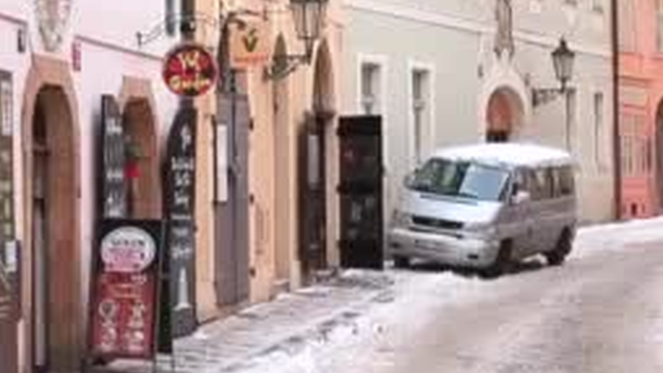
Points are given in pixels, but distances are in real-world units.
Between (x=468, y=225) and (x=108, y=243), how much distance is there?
41.8 ft

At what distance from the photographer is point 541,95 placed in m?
38.2

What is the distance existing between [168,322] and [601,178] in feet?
88.7

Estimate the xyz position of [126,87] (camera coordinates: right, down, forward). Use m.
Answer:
(-1.80, -0.87, 17.12)

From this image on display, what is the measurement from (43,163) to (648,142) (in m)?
31.7

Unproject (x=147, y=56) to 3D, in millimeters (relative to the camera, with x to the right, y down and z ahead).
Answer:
(-1681, -1192, 17853)

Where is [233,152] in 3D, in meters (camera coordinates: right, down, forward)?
(-1.04, -0.36, 20.86)

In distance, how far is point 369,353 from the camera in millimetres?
17761

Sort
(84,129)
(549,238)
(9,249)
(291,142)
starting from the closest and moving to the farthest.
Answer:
(9,249), (84,129), (291,142), (549,238)

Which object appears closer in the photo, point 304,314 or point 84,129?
point 84,129

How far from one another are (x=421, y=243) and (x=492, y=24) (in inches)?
345

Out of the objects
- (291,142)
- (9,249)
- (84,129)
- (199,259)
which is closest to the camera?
(9,249)

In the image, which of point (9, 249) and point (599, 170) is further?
point (599, 170)

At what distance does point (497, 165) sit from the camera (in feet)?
92.1

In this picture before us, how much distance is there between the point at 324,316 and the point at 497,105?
17027 millimetres

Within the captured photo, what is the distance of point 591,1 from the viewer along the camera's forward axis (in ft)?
137

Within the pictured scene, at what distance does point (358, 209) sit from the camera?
26.8 metres

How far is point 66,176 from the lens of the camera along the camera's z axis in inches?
603

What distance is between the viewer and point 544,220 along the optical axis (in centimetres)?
2946

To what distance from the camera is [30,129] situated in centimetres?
1417

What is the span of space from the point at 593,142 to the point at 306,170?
17.3 m

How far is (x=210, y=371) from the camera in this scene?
50.7 ft

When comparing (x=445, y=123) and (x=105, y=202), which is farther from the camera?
(x=445, y=123)
